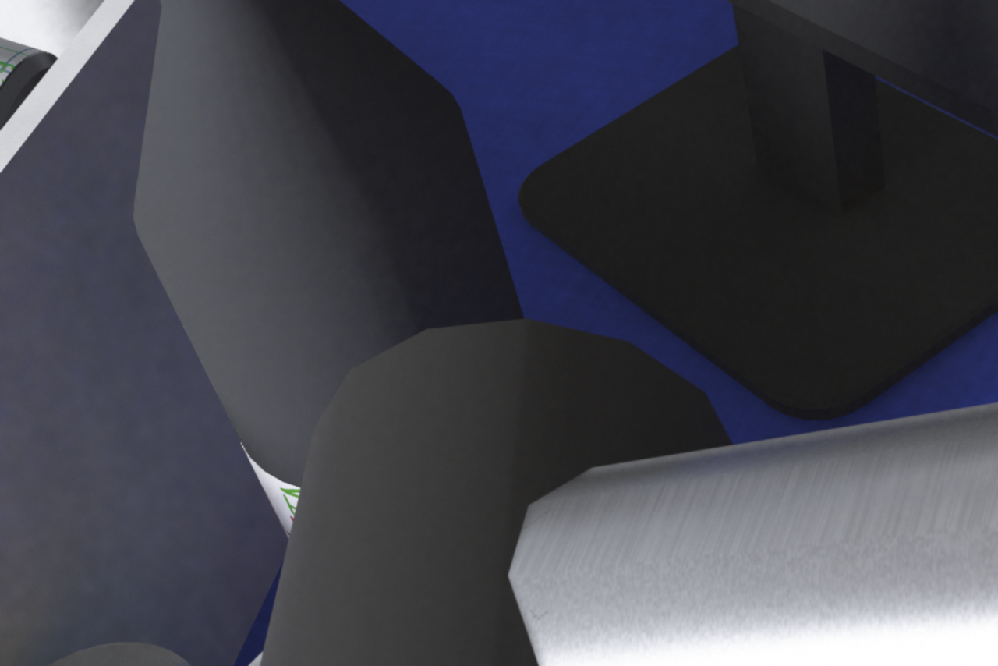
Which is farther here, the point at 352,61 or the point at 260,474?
the point at 260,474

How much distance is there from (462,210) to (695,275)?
0.30 metres

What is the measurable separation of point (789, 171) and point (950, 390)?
137mm

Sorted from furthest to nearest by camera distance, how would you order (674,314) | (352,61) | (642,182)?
1. (642,182)
2. (674,314)
3. (352,61)

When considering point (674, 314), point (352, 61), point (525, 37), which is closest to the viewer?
point (352, 61)

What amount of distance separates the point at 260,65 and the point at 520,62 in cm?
49.4

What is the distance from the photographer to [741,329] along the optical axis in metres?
0.65

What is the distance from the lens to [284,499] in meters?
0.45

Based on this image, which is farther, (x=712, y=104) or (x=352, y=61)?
(x=712, y=104)

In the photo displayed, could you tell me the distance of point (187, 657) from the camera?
1.872 ft

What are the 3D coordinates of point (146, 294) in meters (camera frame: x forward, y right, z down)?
(0.538, -0.118, -0.013)

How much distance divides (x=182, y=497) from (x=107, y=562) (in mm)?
46

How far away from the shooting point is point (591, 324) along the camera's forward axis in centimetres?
69.1

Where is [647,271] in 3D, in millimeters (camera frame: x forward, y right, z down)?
(692, 64, -26)

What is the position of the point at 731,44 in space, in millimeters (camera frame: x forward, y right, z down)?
(818, 118, -146)

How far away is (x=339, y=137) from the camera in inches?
14.80

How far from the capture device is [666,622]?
9.14 inches

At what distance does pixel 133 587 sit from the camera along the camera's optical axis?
53.8 centimetres

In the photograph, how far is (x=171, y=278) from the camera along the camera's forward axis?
0.40m

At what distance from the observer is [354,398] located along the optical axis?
0.30m

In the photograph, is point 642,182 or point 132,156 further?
point 642,182

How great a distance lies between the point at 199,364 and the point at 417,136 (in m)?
0.21
